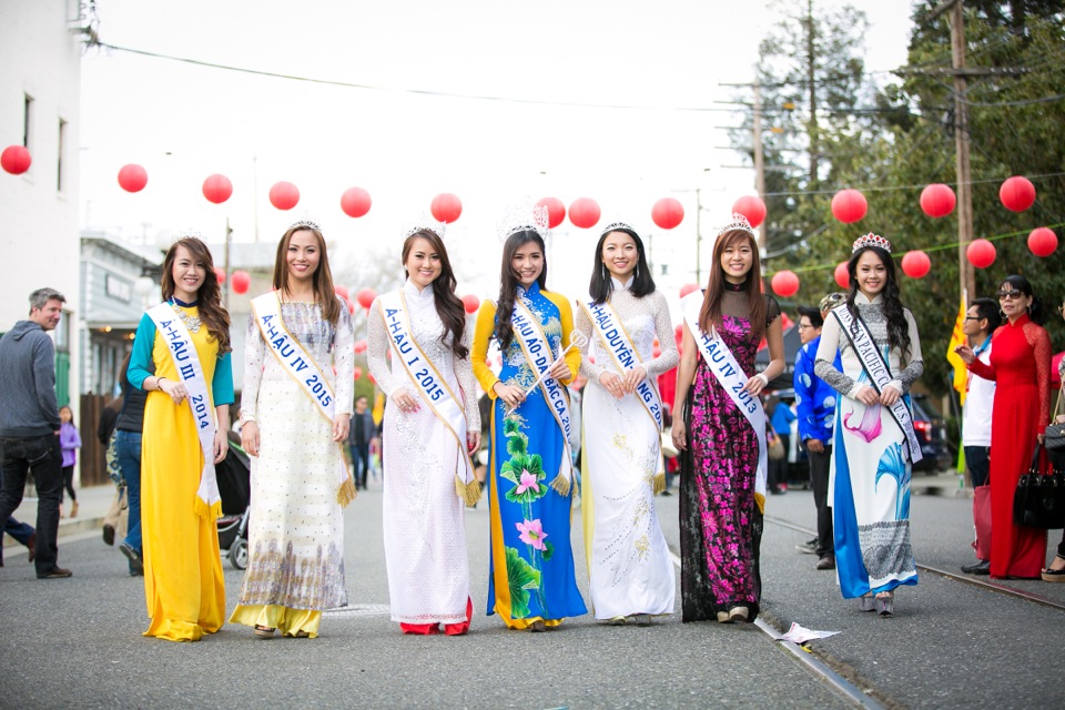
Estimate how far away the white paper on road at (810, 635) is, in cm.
574.2
